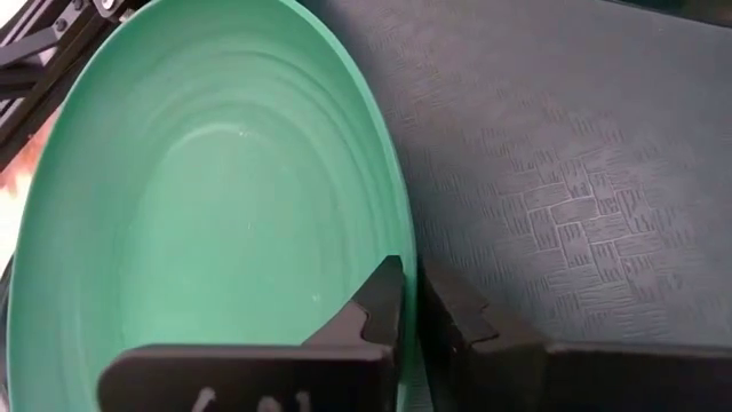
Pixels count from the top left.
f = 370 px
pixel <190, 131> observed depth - 18 cm
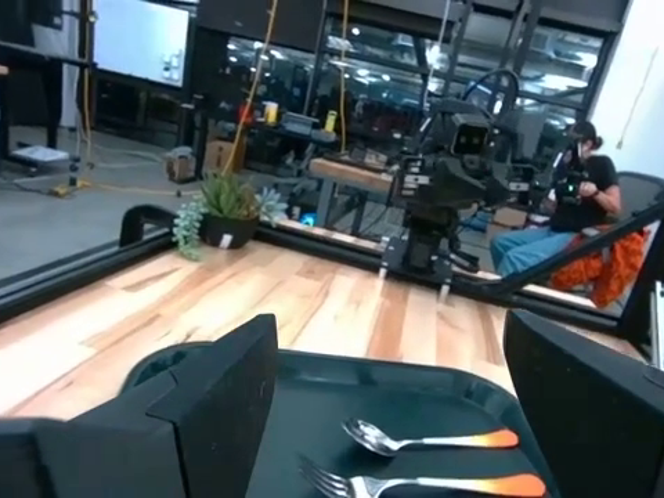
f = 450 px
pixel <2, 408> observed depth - 33 cm
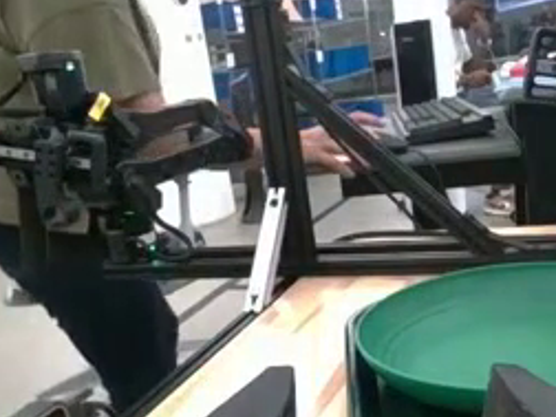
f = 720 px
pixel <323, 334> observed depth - 67 cm
